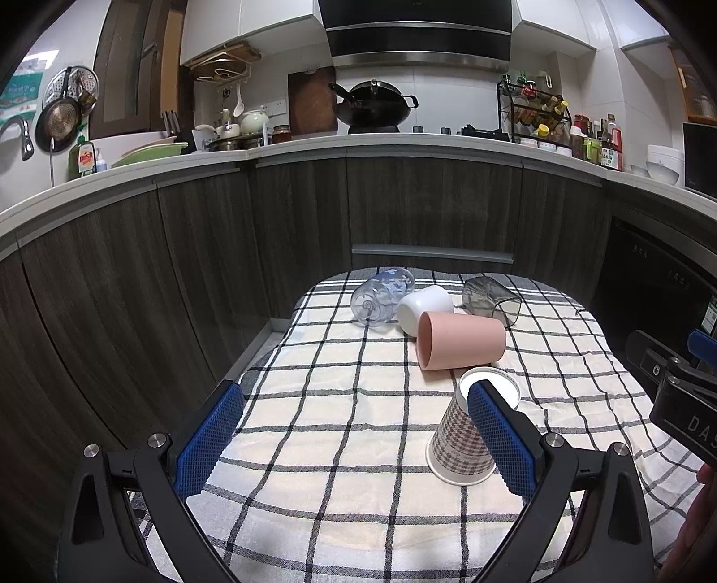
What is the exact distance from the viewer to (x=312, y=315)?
1.538ft

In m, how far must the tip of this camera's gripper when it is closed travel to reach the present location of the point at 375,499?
0.146

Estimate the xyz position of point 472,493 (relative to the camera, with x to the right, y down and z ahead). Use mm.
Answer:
(103, 167, 184)

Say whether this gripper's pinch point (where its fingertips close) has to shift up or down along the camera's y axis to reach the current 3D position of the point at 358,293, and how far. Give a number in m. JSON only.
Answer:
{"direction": "up", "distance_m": 0.050}

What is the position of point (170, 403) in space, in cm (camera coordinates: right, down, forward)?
(-51.8, 27.9, 61.2)

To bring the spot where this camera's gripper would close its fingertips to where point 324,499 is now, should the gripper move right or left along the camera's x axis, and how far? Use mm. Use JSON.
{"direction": "left", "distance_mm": 26}

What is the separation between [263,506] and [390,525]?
108mm

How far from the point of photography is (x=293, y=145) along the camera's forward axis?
2.635ft

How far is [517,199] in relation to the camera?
0.760 m

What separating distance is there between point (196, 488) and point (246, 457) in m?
0.202

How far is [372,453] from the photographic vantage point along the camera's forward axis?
23.6 centimetres

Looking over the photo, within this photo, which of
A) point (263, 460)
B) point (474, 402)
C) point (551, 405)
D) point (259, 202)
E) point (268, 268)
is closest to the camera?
point (474, 402)

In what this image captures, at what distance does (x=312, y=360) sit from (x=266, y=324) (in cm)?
88.1

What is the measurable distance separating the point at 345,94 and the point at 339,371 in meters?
0.914

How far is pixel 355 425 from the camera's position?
268mm

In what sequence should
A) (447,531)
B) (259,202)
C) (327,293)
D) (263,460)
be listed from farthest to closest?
(259,202), (327,293), (263,460), (447,531)

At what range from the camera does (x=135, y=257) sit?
0.489m

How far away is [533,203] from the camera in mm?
749

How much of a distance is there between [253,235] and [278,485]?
982 millimetres

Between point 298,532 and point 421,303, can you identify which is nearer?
point 298,532

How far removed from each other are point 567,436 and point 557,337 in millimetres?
210

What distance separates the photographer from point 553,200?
2.365ft

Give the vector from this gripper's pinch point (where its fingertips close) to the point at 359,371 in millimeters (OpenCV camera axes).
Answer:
(5, 50, 213)

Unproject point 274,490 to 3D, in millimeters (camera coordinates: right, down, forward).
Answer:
(-72, 166, 197)

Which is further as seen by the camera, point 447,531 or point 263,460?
point 263,460

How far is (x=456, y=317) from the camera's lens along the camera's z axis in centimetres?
32.1

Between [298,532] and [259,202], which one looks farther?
[259,202]
